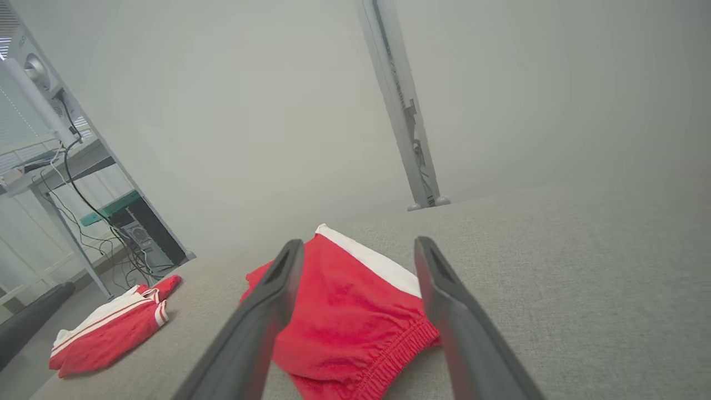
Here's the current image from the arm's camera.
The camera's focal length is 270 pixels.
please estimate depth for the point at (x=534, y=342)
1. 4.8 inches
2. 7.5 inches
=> 2
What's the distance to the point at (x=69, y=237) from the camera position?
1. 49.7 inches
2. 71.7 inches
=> 1
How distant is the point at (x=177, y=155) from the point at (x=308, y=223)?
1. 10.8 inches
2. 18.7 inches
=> 2
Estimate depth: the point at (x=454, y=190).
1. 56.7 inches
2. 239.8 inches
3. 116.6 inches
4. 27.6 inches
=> 4
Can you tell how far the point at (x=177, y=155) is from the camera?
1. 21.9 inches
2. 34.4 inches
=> 2
